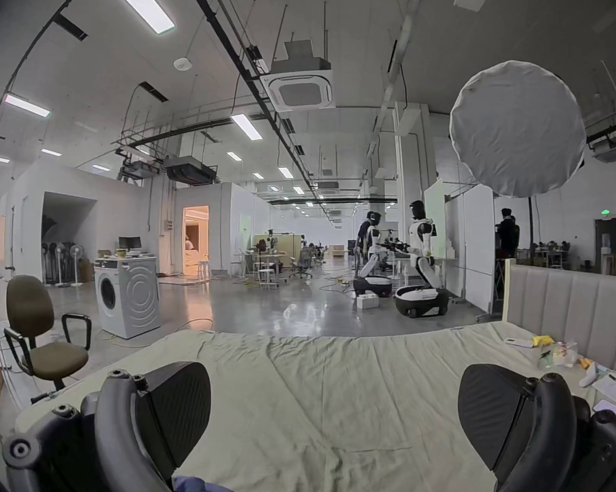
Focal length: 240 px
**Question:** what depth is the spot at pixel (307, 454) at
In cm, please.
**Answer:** The depth is 41.3 cm.

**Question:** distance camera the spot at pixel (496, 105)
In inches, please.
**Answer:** Roughly 33.7 in from the viewpoint.

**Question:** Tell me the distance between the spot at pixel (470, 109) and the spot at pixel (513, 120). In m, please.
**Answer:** Just about 0.258 m.

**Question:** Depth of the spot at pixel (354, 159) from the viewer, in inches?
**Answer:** Somewhere near 327.1 in.

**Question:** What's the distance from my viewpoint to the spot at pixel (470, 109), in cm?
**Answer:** The camera is 97.8 cm from the spot at pixel (470, 109).

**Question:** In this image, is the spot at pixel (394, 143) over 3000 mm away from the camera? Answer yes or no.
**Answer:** yes

